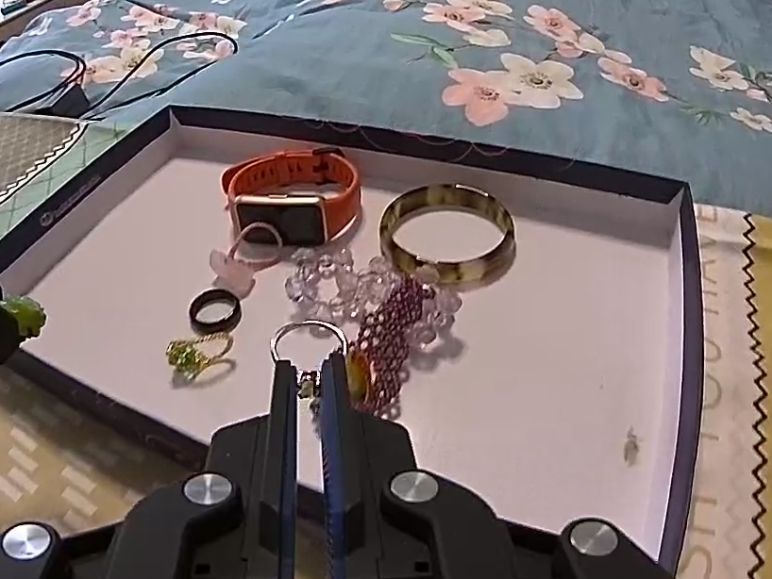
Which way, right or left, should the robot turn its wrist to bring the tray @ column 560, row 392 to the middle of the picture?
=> right
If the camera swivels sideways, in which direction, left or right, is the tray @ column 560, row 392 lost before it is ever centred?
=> left
